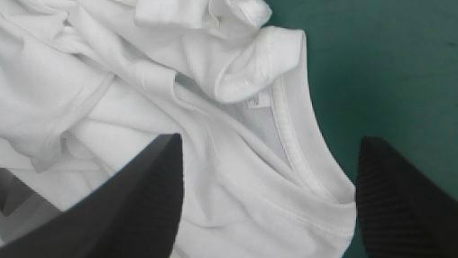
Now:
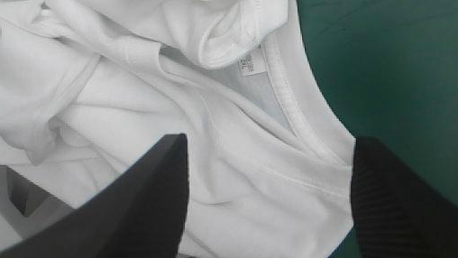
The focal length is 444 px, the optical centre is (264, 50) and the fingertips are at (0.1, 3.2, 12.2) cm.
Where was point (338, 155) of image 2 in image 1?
[331, 193]
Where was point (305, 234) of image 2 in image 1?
out of view
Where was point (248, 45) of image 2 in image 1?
[261, 84]
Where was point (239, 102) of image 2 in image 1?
[242, 133]
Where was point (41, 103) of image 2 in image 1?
[55, 115]
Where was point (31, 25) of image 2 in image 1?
[53, 40]
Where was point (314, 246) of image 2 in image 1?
out of view
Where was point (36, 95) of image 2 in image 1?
[51, 107]
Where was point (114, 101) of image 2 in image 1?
[123, 120]
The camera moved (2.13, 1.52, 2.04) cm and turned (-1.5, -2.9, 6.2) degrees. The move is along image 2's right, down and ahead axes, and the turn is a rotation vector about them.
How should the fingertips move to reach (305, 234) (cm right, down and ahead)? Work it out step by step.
In image 1: out of view, so can't triangulate
Depth by eye ~ 26.1 cm
Right of the camera = (x - centre x) * depth / focal length = (305 - 264) * 26.1 / 444 = 2.4 cm
Down from the camera = (y - centre y) * depth / focal length = (234 - 50) * 26.1 / 444 = 10.8 cm
From the fingertips = (right, down, depth) - fingertips = (2.4, 10.8, 26.1) - (0.1, 3.2, 12.2) = (2.3, 7.6, 13.9) cm
Between the fingers? no
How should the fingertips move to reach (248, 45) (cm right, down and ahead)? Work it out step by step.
In image 1: (261, 84)
Lens distortion: small
With the camera's turn undone = (261, 84) rotated by (1.5, 2.9, -6.2) degrees = (286, 71)
Shift in x = 286 - 248 = 38 px
Pixels from centre = 286 - 264 = 22 px
Depth = (focal length * move right - pixels from centre * move ahead) / shift = (444 * 2.13 - 22 * 2.04) / 38 = (945.72 - 44.88) / 38 = 900.84 / 38 = 23.7 cm
Right of the camera = (x - centre x) * depth / focal length = (248 - 264) * 23.7 / 444 = -0.9 cm
Down from the camera = (y - centre y) * depth / focal length = (45 - 50) * 23.7 / 444 = -0.3 cm
From the fingertips = (right, down, depth) - fingertips = (-0.9, -0.3, 23.7) - (0.1, 3.2, 12.2) = (-1.0, -3.5, 11.5) cm
Between the fingers? no
